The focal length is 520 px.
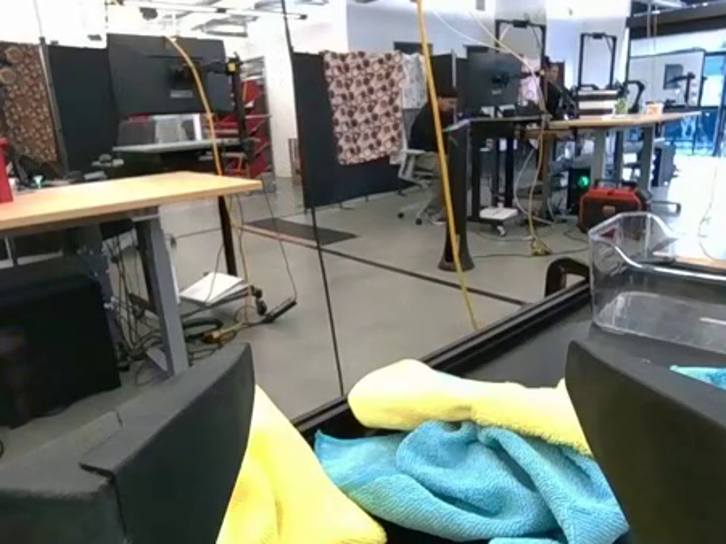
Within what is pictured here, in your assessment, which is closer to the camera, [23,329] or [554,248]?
[23,329]

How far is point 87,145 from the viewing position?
3.74 m

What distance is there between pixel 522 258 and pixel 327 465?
11.364ft

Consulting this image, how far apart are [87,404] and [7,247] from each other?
85.5 centimetres

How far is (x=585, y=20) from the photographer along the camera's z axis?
4.88 meters

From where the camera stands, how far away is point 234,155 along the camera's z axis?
274.6 centimetres

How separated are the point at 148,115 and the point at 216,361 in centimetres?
263.8

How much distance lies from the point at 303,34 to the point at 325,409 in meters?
5.55

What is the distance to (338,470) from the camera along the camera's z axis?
0.36 metres

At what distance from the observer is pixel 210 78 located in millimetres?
2474

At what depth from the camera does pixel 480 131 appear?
11.563 ft

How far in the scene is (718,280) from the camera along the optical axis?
526mm

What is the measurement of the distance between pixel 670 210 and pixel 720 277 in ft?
13.09

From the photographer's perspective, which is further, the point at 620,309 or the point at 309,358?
the point at 309,358

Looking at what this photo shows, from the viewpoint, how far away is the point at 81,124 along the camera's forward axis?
3.70 metres

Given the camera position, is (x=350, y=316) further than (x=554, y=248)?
No

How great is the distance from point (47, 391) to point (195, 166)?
1.23m

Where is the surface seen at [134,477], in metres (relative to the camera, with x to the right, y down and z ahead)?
(-0.028, 0.025, 0.062)

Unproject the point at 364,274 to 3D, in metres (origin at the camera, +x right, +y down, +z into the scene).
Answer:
(0.010, 0.018, 3.518)

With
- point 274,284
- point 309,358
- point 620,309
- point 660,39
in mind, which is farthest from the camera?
point 660,39

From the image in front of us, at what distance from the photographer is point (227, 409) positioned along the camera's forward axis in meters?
0.09

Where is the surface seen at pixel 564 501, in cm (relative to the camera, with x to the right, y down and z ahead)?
(10.4, 11.9, 26.6)

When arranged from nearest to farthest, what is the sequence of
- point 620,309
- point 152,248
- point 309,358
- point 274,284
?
1. point 620,309
2. point 152,248
3. point 309,358
4. point 274,284
